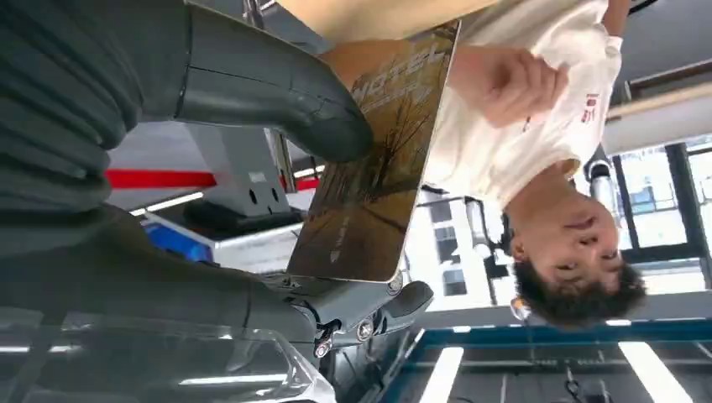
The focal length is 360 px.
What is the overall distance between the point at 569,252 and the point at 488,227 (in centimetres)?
131.1

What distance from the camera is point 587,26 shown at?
24.75 inches

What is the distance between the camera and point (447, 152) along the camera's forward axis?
2.163 feet

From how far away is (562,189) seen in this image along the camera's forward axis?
0.684 m

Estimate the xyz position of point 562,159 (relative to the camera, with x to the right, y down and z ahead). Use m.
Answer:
(0.414, -0.088, 0.725)

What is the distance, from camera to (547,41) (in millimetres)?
621

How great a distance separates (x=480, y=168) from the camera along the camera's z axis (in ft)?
2.251

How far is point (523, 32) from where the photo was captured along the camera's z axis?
2.058 feet

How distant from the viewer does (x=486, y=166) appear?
2.258ft

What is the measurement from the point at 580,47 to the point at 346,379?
8.835 feet

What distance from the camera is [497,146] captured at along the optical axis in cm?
66.6

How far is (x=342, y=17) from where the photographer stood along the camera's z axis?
0.502 meters

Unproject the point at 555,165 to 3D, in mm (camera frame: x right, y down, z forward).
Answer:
(399, -76, 725)

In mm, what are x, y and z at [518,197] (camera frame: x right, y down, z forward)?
(326, -12, 731)
